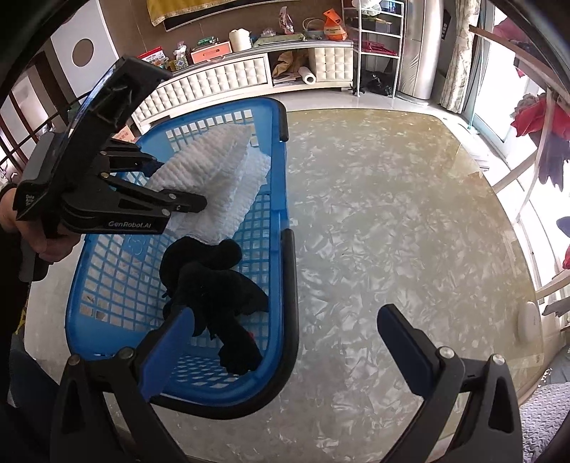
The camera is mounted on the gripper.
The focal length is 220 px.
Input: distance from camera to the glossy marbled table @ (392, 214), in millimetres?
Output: 271 millimetres
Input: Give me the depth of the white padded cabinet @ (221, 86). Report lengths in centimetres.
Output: 112.7 centimetres
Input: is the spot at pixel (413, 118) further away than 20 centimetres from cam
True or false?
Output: true
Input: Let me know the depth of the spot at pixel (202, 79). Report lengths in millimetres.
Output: 1046 millimetres
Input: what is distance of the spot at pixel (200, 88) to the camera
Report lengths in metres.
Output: 1.106 metres
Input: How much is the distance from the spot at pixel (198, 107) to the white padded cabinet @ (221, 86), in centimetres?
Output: 23.3 centimetres
